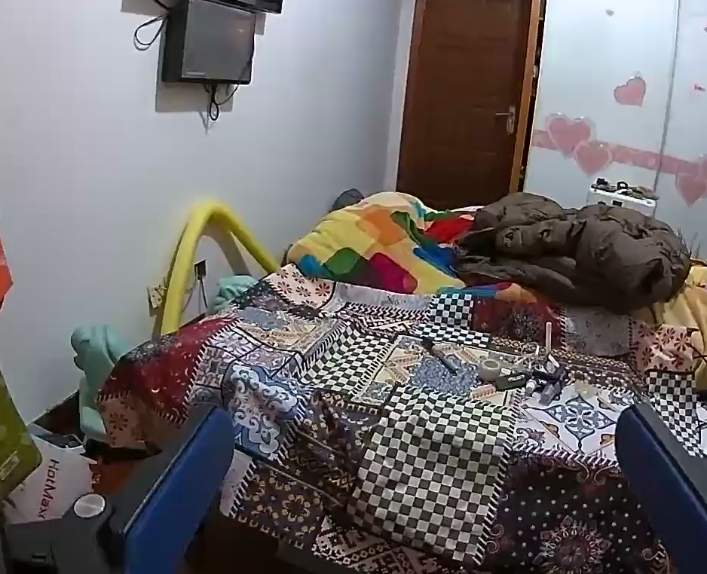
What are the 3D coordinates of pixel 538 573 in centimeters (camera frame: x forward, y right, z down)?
(50.3, 23.3, 39.2)

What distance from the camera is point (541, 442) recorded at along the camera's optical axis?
1.955ft

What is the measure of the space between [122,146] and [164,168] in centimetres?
20.8

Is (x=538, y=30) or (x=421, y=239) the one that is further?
(x=538, y=30)

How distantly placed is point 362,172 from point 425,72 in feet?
2.933

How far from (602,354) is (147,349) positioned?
88.7cm

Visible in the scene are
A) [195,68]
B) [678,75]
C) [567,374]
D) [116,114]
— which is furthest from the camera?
[678,75]

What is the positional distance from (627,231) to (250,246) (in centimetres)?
140.4

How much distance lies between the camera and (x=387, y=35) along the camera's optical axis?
2.864 m

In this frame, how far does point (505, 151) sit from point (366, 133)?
975mm

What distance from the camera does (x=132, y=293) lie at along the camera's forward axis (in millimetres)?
1417

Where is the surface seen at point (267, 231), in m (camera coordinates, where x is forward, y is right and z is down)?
(2.122, -0.400, -0.253)

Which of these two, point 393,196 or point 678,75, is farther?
point 678,75

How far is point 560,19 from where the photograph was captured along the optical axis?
2072 millimetres

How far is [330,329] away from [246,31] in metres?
1.240

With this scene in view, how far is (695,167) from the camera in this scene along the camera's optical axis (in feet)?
6.648

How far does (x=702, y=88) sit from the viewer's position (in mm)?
1859

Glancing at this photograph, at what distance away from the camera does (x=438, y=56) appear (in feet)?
9.798

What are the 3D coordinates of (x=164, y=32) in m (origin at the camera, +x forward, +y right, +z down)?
(1.243, -0.638, -0.798)

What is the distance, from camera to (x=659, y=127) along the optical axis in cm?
204.5

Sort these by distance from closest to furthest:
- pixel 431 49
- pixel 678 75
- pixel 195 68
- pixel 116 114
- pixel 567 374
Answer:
pixel 567 374, pixel 116 114, pixel 195 68, pixel 678 75, pixel 431 49

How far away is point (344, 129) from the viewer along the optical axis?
2625 millimetres

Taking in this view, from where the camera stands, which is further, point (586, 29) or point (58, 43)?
point (586, 29)
